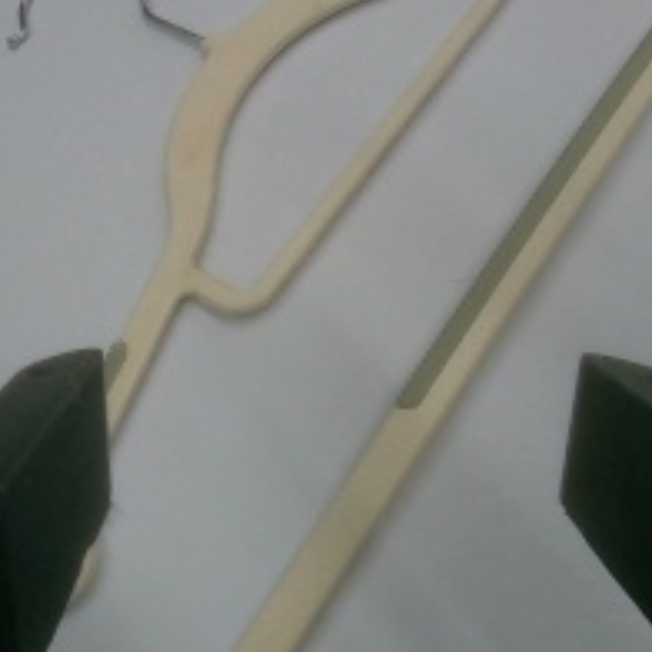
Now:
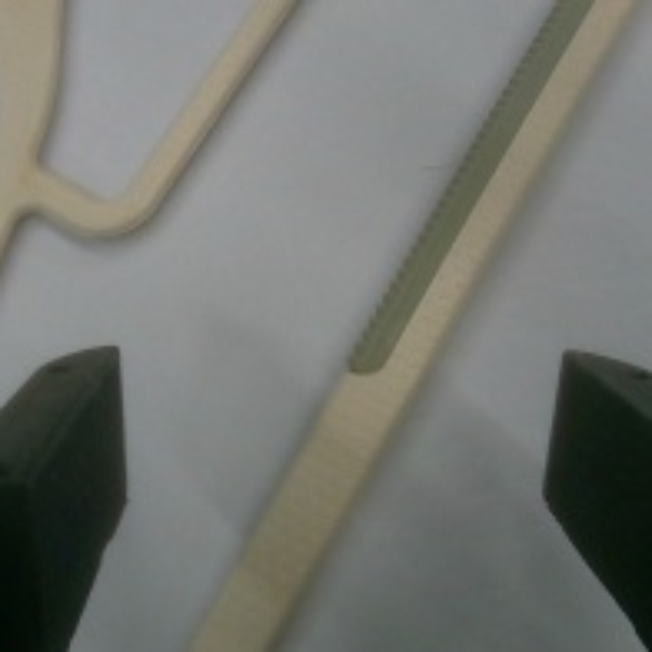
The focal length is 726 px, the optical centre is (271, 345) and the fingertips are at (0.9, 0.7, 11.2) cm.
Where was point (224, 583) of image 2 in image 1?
[288, 570]
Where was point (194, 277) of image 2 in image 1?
[295, 345]
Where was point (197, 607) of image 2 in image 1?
[266, 590]
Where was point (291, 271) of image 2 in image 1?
[361, 341]
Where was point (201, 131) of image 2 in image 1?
[306, 248]
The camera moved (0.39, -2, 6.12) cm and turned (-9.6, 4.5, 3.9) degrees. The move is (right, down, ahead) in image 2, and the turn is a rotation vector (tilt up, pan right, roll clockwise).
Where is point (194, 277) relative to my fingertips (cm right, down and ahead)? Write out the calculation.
Same point in image 1: (295, 345)
Lens distortion: small
Without the rotation = (295, 345) rotated by (9.6, -4.5, -3.9) degrees = (234, 223)
Shift in y = 223 - 277 = -54 px
Pixels from centre = 223 - 345 = -122 px
Depth = (focal length · move down - pixels from centre · move ahead) / shift = (726 · (-2) - (-122) · 6.12) / (-54) = (-1452 - (-746.64)) / (-54) = -705.36 / (-54) = 13.1 cm
Right of the camera = (x - centre x) · depth / focal length = (194 - 271) · 13.1 / 726 = -1.4 cm
Down from the camera = (y - centre y) · depth / focal length = (277 - 345) · 13.1 / 726 = -1.2 cm
Offset = (right, down, depth) - fingertips = (-1.4, -1.2, 13.1) - (0.9, 0.7, 11.2) = (-2.3, -1.9, 1.9) cm
Would the fingertips close on that exact spot? no
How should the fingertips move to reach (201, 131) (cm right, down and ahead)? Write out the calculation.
Same point in image 1: (306, 248)
Lens distortion: small
Without the rotation = (306, 248) rotated by (9.6, -4.5, -3.9) degrees = (238, 120)
Shift in x = 238 - 201 = 37 px
Pixels from centre = 238 - 271 = -33 px
Depth = (focal length · move right - pixels from centre · move ahead) / shift = (726 · 0.39 - (-33) · 6.12) / 37 = (283.14 - (-201.96)) / 37 = 485.1 / 37 = 13.1 cm
Right of the camera = (x - centre x) · depth / focal length = (201 - 271) · 13.1 / 726 = -1.3 cm
Down from the camera = (y - centre y) · depth / focal length = (131 - 345) · 13.1 / 726 = -3.9 cm
Offset = (right, down, depth) - fingertips = (-1.3, -3.9, 13.1) - (0.9, 0.7, 11.2) = (-2.2, -4.6, 1.9) cm
Would the fingertips close on that exact spot? no
